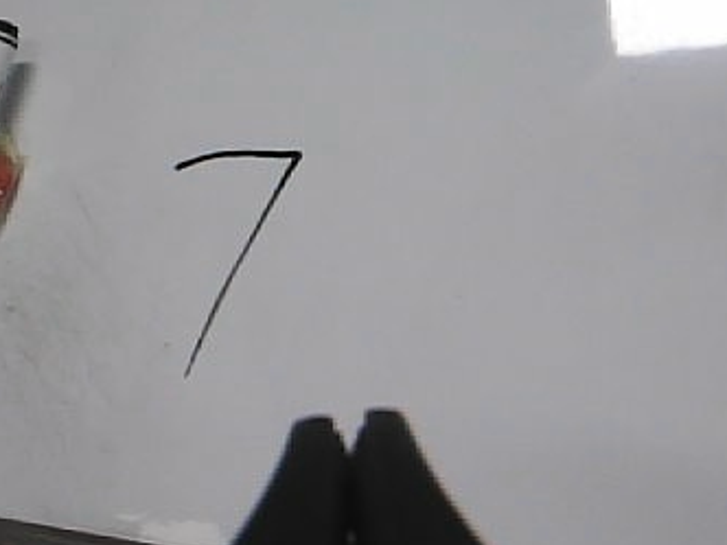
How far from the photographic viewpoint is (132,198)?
42.1 centimetres

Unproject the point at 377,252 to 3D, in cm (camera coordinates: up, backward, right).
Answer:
(0.7, -37.3, 0.5)

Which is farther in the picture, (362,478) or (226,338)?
(226,338)

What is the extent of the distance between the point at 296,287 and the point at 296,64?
0.09 metres

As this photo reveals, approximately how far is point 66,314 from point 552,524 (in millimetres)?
203

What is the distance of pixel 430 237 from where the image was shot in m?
0.37

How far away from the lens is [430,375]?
0.35 m

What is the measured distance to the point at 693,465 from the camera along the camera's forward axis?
12.46 inches

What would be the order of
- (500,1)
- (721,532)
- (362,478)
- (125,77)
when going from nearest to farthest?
(362,478) < (721,532) < (500,1) < (125,77)

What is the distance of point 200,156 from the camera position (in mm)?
413

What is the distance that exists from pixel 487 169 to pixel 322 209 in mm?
62

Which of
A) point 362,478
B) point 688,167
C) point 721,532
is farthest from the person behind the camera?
point 688,167

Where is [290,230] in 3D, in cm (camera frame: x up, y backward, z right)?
(1.5, -38.9, -2.7)

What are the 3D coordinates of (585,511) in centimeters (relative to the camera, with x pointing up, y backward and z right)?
(-7.0, -32.5, 6.6)

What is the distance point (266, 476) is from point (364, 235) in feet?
0.29

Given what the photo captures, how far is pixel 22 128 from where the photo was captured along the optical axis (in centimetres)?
45.6

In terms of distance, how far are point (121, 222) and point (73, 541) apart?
0.12 m

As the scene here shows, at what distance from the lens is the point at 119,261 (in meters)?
0.41

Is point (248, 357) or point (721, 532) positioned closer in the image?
point (721, 532)

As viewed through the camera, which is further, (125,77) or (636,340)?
(125,77)

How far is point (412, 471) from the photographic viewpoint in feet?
0.33

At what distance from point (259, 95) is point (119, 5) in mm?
90

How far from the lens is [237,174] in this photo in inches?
15.92
